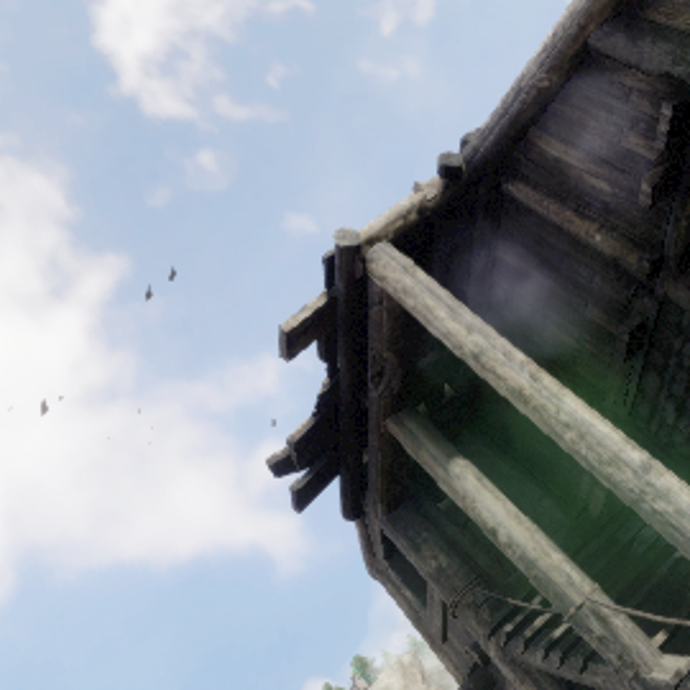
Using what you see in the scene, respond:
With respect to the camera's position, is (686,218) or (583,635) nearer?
(686,218)

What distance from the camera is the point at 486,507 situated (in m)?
9.40

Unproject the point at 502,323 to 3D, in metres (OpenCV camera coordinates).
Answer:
(2.21, -0.34, 11.25)

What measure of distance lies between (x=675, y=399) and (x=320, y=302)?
414 centimetres

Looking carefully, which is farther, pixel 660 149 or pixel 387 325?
pixel 387 325

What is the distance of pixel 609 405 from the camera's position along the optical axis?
10.1 m

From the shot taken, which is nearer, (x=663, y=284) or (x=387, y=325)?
(x=663, y=284)

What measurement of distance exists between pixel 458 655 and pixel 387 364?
16.8ft

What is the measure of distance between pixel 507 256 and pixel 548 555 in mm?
3623

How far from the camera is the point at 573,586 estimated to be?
8.68m

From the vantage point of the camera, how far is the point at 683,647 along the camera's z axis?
10.6 m

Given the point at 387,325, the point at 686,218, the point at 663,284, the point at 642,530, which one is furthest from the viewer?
the point at 642,530

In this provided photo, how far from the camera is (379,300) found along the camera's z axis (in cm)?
904

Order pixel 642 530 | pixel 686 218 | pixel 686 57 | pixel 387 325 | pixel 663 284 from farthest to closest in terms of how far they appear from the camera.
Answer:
pixel 642 530 → pixel 387 325 → pixel 663 284 → pixel 686 218 → pixel 686 57

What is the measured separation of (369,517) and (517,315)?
416 centimetres

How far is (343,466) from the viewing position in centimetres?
1189

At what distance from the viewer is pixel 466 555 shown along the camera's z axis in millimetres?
11590

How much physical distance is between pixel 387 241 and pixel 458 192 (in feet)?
4.36

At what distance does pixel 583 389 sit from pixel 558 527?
240cm

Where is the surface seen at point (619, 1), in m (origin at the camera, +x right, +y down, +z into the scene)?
(2.58, -3.20, 6.96)

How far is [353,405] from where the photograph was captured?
10805 mm

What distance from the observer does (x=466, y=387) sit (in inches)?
504

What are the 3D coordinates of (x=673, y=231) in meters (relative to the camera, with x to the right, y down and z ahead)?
(3.29, -1.12, 7.76)
